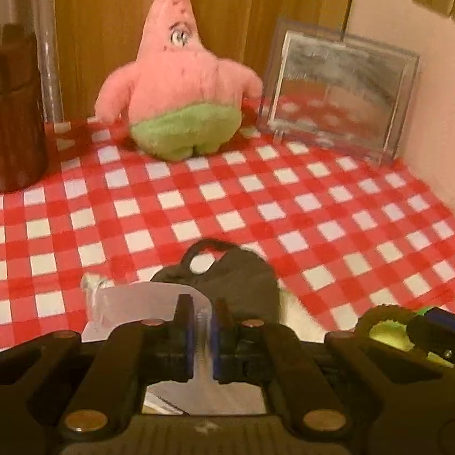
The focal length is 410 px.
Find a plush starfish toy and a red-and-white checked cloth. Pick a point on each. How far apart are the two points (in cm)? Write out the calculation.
Plush starfish toy: pixel (181, 79), depth ~ 48.2 cm
Red-and-white checked cloth: pixel (271, 210), depth ~ 49.4 cm
Difference across the image ~ 19.4 cm
Depth difference = 49.4 - 48.2 = 1.2 cm
Total distance = sqrt(difference across the image**2 + depth difference**2) = sqrt(19.4**2 + 1.2**2) = 19.4 cm
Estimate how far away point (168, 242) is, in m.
0.441
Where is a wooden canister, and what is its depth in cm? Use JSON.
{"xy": [1, 106], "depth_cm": 41.4}
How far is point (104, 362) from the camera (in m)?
0.083
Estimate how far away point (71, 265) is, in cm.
40.8
